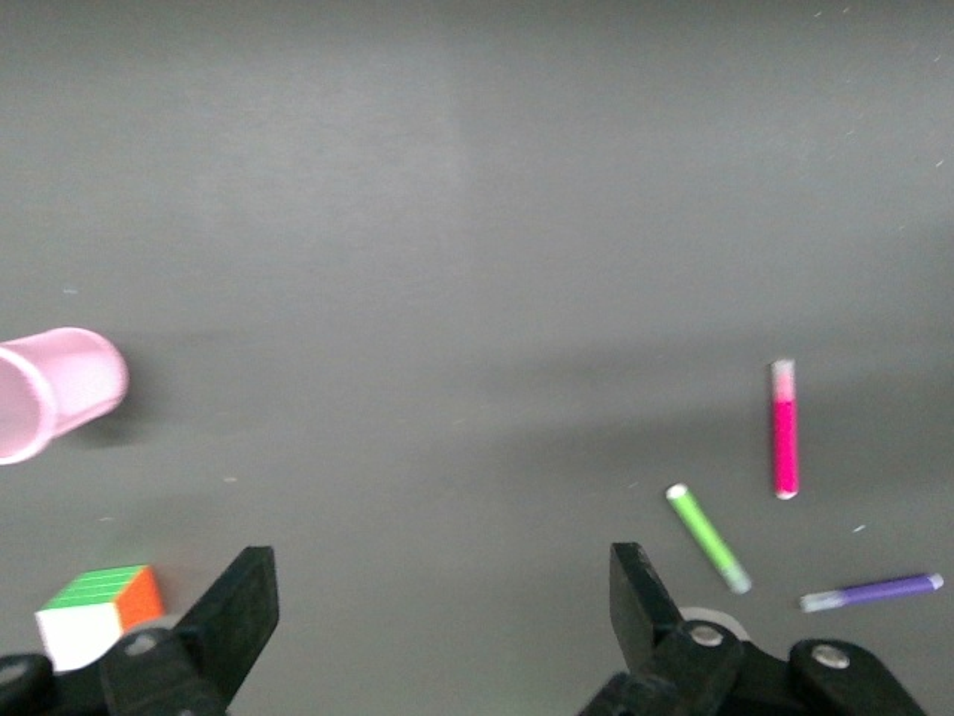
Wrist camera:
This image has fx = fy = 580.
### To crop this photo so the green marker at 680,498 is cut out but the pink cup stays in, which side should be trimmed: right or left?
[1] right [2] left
[1]

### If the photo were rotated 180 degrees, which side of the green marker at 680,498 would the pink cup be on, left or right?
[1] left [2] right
[2]

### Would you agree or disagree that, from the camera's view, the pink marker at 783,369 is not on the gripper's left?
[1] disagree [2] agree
[2]

